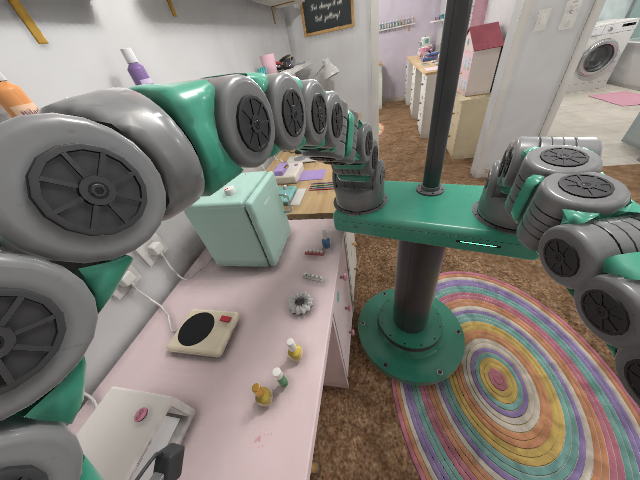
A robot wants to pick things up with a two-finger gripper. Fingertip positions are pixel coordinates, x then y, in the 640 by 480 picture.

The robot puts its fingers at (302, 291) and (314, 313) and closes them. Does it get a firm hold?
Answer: Yes

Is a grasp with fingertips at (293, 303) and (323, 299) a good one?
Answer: No

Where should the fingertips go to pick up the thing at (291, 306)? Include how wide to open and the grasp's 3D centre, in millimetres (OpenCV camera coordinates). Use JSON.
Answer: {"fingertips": [[286, 303], [315, 309]], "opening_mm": 88, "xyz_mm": [-54, 184, 648]}

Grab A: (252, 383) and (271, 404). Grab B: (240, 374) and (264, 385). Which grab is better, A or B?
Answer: A

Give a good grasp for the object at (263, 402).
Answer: [[254, 402], [269, 386]]

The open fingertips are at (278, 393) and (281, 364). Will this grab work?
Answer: Yes

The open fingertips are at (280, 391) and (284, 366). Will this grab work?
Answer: Yes

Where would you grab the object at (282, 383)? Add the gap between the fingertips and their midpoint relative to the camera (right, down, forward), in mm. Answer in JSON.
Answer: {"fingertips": [[273, 385], [288, 371]], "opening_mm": 38, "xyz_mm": [-81, 287, 485]}

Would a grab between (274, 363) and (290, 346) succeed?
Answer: No

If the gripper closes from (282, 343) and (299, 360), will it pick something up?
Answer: Yes

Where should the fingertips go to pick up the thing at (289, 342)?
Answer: [[282, 352], [305, 347]]

